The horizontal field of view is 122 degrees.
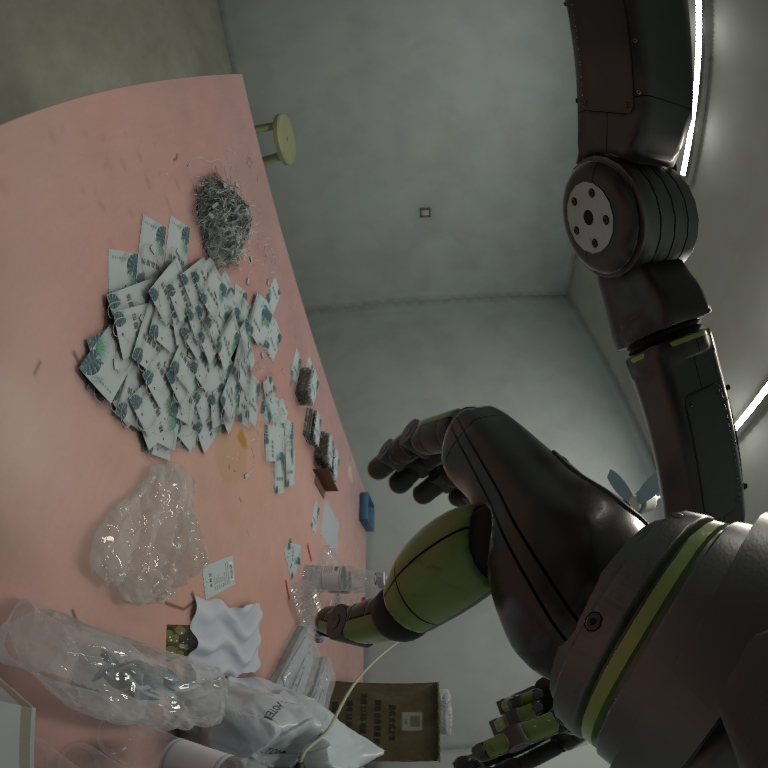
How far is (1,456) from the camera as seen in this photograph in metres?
0.154

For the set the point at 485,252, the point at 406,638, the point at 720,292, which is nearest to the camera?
the point at 406,638

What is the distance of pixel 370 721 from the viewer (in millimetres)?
676

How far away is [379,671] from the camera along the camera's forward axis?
1.332 metres

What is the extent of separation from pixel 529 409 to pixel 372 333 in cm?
141.0

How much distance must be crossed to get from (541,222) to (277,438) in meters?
2.811

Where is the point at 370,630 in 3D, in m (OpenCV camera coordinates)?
(-0.005, 0.087, 0.107)

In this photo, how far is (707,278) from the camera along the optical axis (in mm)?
1235

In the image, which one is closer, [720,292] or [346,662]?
[346,662]

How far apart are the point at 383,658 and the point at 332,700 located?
0.788m

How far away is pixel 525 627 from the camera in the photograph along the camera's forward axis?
0.204 feet

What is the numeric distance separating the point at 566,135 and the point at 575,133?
8.1cm

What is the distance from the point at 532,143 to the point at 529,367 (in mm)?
1718

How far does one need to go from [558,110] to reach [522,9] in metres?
0.821

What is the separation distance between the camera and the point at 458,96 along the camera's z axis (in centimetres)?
188.9

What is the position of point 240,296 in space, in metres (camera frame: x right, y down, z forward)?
(-0.260, -0.159, 0.604)

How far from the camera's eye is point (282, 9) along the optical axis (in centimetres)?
136.9

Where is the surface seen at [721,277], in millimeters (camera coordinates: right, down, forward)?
(1621, -511, 1130)

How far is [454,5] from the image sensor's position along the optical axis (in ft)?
4.485

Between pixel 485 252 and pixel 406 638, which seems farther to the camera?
pixel 485 252

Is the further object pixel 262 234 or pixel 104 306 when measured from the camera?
pixel 262 234

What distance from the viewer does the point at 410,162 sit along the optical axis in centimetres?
228.7

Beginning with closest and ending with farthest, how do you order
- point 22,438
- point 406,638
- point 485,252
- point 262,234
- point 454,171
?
point 406,638 → point 22,438 → point 262,234 → point 454,171 → point 485,252
